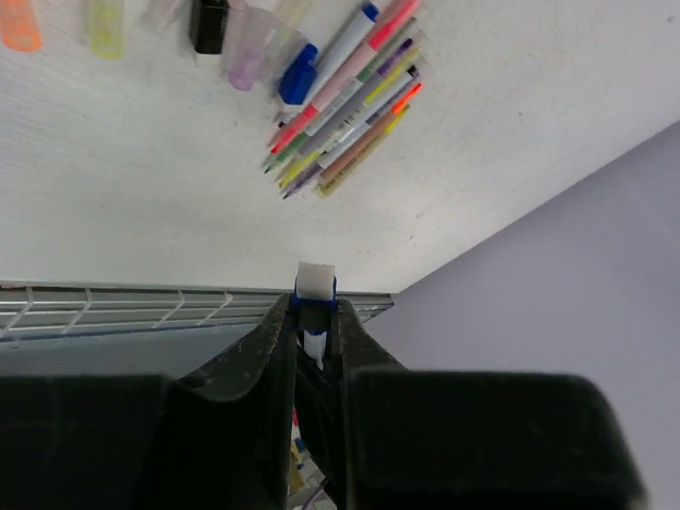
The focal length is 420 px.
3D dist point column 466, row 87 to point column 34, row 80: 280 mm.
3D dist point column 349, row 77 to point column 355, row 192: 162 mm.
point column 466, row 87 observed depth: 322 mm.
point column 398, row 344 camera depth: 940 mm.
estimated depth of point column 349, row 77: 244 mm.
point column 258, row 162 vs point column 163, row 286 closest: Point column 258, row 162.
